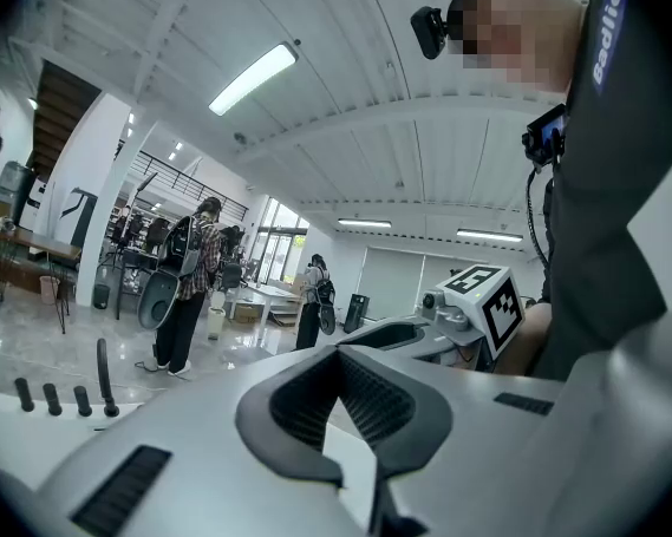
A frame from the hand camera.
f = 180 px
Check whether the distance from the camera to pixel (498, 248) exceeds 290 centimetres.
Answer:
yes
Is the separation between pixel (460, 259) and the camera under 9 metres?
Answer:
yes
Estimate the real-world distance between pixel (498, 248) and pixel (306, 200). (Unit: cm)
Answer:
I'd say 508.4 centimetres.
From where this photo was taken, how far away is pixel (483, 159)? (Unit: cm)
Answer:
About 153.7 centimetres from the camera.
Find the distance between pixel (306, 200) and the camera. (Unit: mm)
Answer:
4030 millimetres from the camera.
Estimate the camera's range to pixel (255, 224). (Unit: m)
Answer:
Roughly 6.327 metres.
